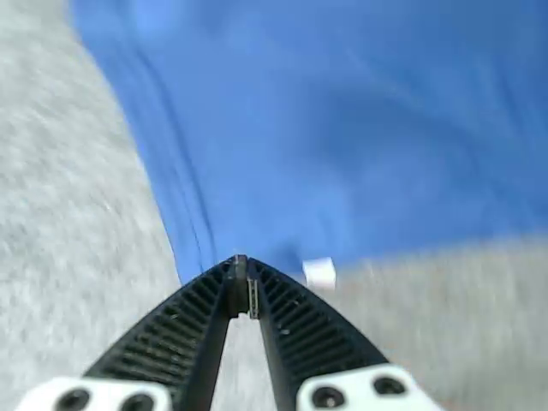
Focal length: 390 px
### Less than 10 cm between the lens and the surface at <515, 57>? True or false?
False

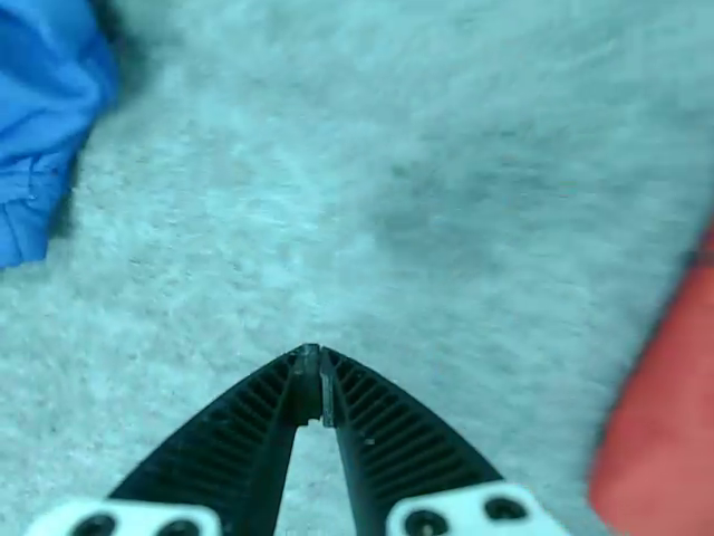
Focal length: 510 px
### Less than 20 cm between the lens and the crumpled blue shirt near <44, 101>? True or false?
True

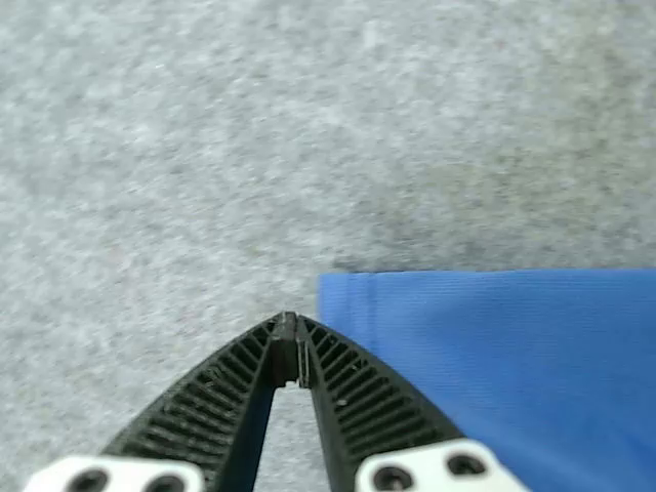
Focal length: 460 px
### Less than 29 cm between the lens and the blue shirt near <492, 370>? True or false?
True

